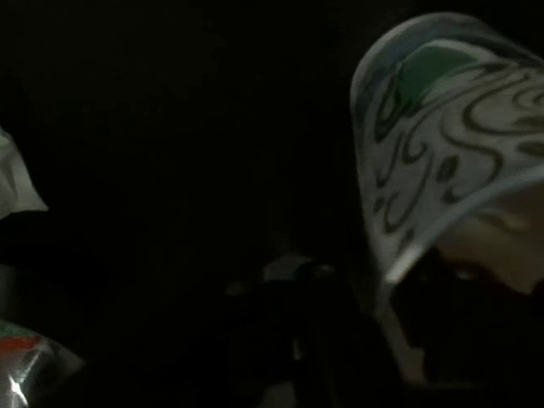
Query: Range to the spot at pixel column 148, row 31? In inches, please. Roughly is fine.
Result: 8 in
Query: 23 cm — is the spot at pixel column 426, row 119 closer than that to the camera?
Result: Yes
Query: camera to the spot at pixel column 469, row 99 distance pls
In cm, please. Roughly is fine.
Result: 15 cm
